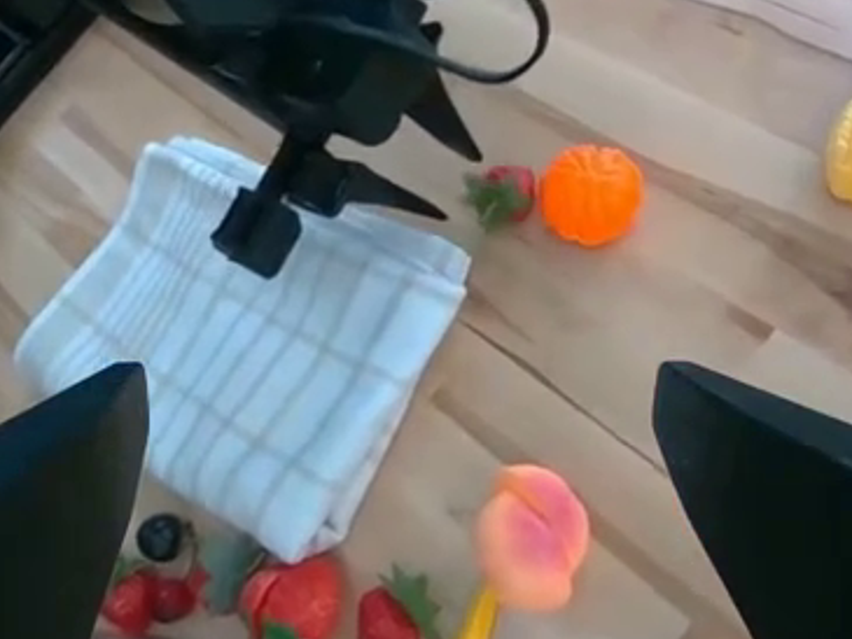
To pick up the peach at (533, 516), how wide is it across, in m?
0.046 meters
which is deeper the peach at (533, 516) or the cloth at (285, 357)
the cloth
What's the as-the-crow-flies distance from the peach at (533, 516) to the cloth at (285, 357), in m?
0.153 meters
